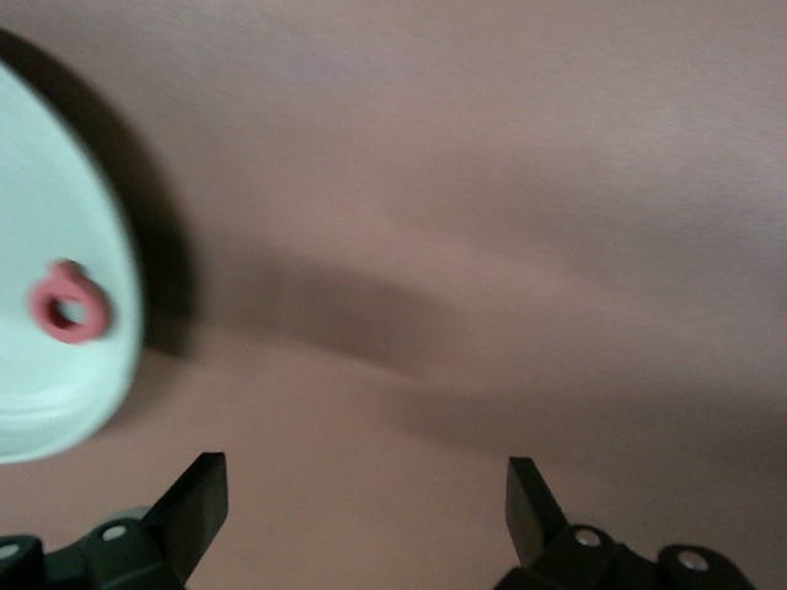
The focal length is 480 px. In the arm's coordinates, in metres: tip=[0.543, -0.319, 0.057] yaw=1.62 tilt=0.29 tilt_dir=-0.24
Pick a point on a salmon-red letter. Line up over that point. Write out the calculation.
Salmon-red letter: at (67, 304)
Where the gripper would land: (385, 385)
Error right in the image ≈ -0.142 m
Error up in the image ≈ 0.042 m
Image right, in the arm's axes = (cos(yaw), sin(yaw)) = (cos(1.62), sin(1.62)) = (-0.049, 0.999)
Image up, in the arm's axes = (-sin(yaw), cos(yaw)) = (-0.999, -0.049)
Move = error right * image right + error up * image up = -0.142 * (-0.049, 0.999) + 0.042 * (-0.999, -0.049) = (-0.035, -0.144) m
Goal = tip + move = (0.543, -0.319) + (-0.035, -0.144) = (0.508, -0.463) m
Distance to move = sqrt((-0.035)^2 + (-0.144)^2) = 0.148 m
Already lined up (within 0.02 m)? 0.148 >= 0.02, so no
